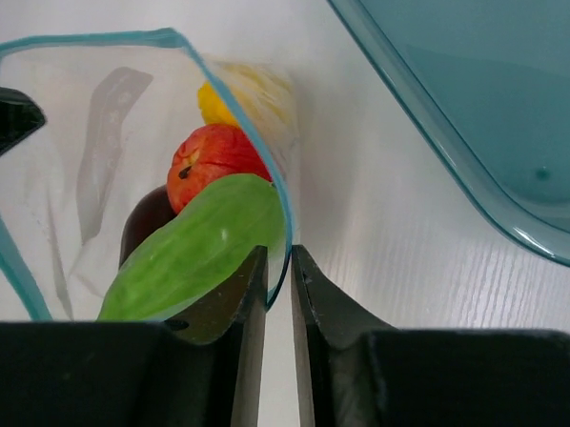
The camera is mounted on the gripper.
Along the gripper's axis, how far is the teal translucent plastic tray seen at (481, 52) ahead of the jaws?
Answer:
6.6 inches
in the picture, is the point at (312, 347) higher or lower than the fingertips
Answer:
lower
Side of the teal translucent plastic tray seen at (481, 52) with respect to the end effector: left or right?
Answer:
right
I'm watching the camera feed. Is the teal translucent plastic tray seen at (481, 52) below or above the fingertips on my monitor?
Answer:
above
